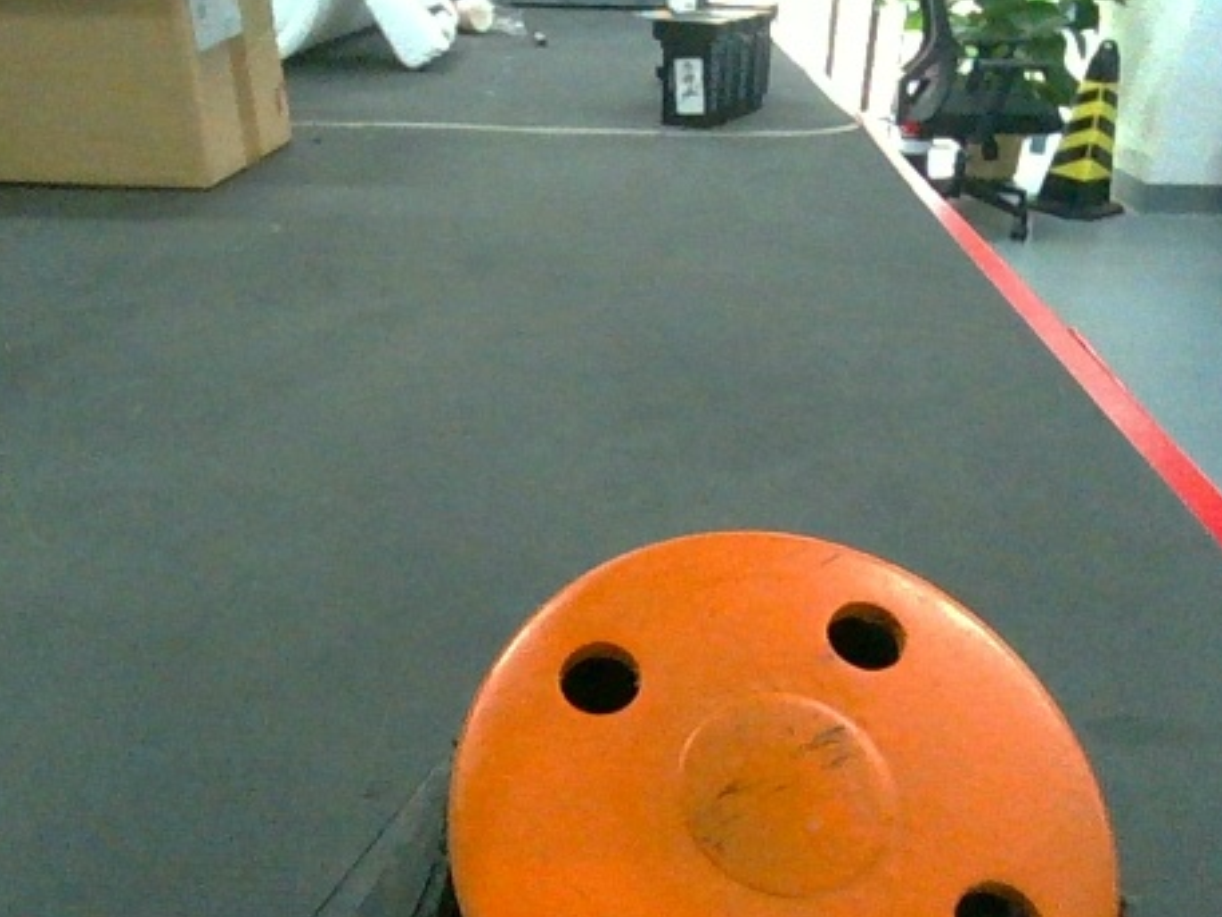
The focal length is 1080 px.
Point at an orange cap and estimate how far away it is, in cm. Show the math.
Location: (782, 838)
Endpoints: (450, 840), (1111, 840)
Apparent span = 1111 - 450 = 661 px
True span ≈ 4.5 cm
Distance = focal length × true span / apparent span = 1080 × 4.5 / 661 = 7.4 cm
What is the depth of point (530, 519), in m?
0.555
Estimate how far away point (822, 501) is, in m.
0.580
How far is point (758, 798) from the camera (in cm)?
7.1
